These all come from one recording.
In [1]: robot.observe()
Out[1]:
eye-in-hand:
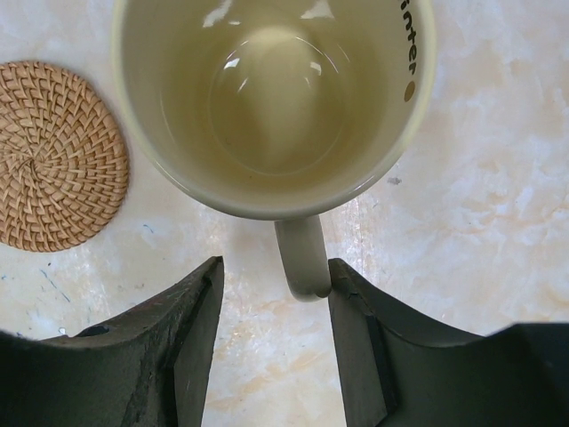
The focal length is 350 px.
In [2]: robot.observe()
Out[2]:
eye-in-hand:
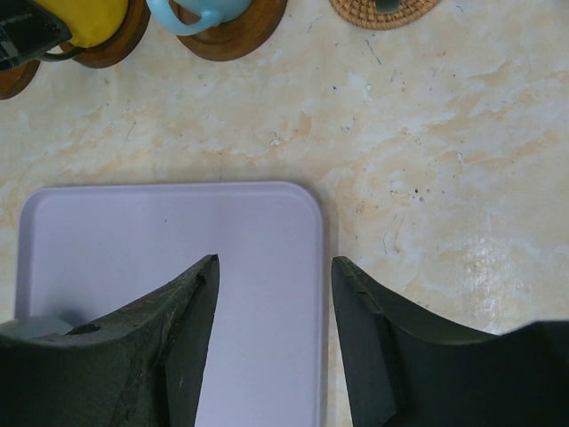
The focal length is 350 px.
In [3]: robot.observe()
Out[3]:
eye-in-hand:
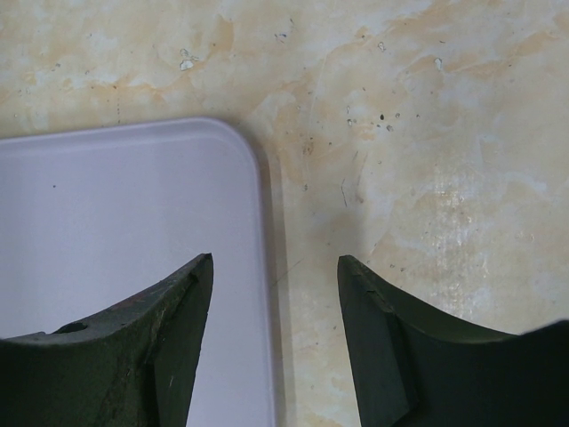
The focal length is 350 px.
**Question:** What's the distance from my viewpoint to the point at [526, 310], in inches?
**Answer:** 7.0 in

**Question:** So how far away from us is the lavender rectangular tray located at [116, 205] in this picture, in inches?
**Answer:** 8.6 in

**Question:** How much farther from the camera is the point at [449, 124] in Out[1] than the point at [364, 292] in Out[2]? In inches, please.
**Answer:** 3.3 in

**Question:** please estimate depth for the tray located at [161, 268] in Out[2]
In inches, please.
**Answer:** 12.1 in

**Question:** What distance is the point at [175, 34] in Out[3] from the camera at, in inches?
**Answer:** 8.0 in

